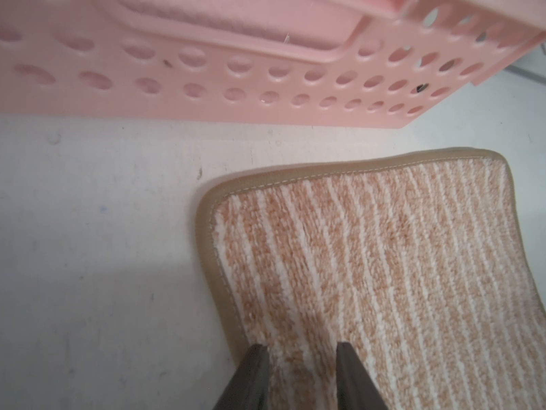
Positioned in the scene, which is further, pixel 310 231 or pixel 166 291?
pixel 310 231

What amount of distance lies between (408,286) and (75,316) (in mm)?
154

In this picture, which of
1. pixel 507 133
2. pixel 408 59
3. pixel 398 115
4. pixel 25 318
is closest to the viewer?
pixel 25 318

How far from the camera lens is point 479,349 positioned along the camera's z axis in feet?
0.449

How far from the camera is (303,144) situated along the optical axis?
0.129m

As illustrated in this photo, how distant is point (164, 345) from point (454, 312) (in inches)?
6.24

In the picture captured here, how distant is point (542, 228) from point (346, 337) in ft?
0.753

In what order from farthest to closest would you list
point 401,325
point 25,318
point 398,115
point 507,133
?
point 507,133
point 398,115
point 401,325
point 25,318

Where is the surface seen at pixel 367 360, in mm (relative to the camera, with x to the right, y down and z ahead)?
(45, 70, 110)

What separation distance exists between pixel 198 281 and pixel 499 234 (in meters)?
0.212

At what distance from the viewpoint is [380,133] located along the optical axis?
15.5cm

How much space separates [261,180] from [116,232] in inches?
2.55

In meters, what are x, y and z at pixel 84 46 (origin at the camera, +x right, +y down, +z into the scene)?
(-0.054, -0.042, 0.066)

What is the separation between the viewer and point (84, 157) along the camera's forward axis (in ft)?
0.306

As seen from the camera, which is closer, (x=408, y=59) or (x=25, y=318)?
(x=25, y=318)

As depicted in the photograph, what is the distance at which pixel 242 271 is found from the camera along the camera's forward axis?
0.333 ft

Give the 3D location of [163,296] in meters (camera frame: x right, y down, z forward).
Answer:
(-0.044, 0.035, 0.092)

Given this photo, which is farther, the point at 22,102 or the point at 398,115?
the point at 398,115

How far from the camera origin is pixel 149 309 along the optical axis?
0.294 feet

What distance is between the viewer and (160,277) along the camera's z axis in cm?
9.3

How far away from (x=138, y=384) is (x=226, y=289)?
4.3 cm

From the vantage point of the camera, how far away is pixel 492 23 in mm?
85

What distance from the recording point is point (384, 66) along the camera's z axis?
3.84 inches
